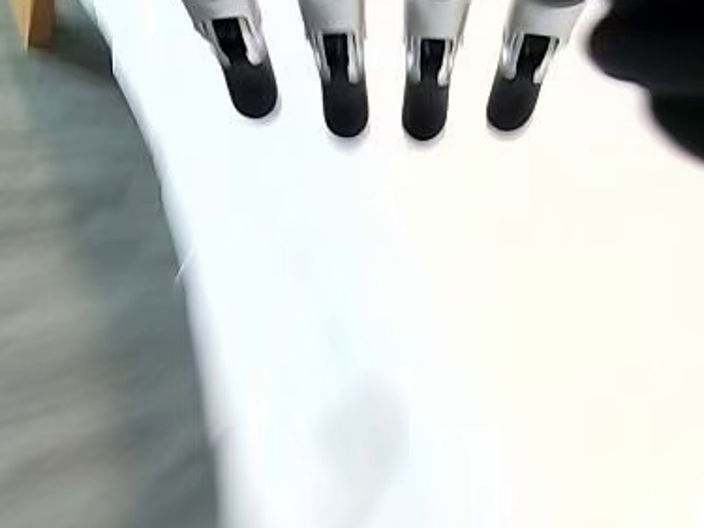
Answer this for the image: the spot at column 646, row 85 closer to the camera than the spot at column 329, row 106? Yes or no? Yes
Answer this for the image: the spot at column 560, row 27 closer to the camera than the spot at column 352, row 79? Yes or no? Yes
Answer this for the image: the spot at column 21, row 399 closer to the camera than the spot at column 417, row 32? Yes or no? No
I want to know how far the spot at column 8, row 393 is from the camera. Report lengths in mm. 772
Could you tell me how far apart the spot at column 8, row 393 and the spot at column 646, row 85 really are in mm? 855
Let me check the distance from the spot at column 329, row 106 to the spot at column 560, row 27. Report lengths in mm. 68
